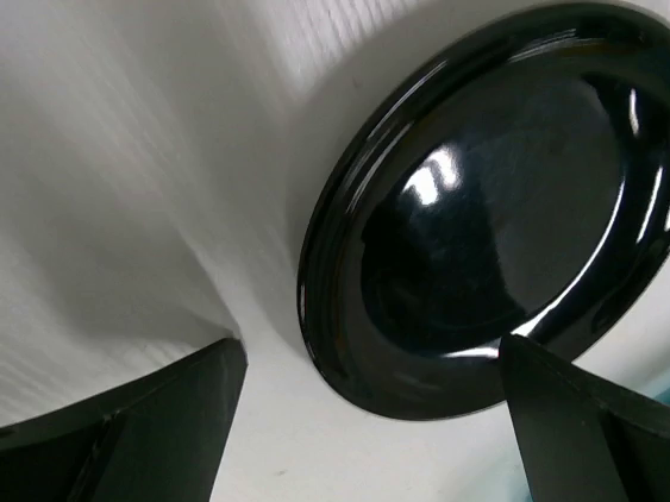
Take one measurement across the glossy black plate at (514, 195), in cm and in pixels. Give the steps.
True size ~ 13.9 cm
Opposite edges: (340, 394), (663, 25)
Apparent size = sqrt((663 - 340)**2 + (394 - 25)**2) = 490 px
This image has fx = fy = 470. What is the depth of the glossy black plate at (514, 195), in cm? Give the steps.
Distance = focal length * true size / apparent size = 470 * 13.9 / 490 = 13.3 cm
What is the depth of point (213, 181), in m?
0.115
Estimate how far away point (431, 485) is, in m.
0.259
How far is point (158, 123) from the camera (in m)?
0.103
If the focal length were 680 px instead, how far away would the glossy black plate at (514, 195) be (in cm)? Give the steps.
Distance = focal length * true size / apparent size = 680 * 13.9 / 490 = 19.3 cm
